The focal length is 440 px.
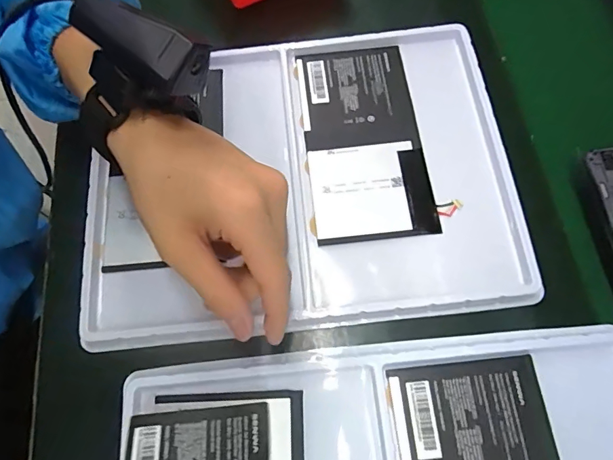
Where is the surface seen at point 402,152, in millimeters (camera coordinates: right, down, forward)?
(76, -61, 344)

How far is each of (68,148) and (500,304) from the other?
0.352m

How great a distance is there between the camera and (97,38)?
0.226 m

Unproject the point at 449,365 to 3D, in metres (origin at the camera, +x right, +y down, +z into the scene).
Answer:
(0.091, 0.086, 0.276)

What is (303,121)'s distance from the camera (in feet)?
1.177

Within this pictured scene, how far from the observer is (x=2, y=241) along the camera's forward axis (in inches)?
11.22

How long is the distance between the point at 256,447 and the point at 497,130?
0.282 m

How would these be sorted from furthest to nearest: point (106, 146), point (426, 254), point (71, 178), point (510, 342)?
1. point (71, 178)
2. point (426, 254)
3. point (510, 342)
4. point (106, 146)

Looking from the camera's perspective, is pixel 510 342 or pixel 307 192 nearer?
pixel 510 342

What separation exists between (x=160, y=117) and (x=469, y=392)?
24.9 cm

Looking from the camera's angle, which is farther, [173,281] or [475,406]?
[173,281]

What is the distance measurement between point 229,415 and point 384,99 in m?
0.265

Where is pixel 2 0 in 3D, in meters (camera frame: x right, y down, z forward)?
(-0.190, -0.143, 0.272)

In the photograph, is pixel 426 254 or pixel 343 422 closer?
pixel 343 422

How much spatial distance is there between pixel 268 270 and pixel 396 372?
0.113 meters

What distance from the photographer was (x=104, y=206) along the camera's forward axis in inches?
13.40

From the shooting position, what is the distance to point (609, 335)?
27.3cm

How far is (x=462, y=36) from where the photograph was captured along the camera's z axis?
1.235 feet

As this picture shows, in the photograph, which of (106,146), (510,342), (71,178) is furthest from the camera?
(71,178)

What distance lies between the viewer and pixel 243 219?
0.710 feet

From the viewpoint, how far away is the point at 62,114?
311 millimetres

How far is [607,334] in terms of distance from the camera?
274 millimetres

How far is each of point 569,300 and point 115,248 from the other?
0.332 metres
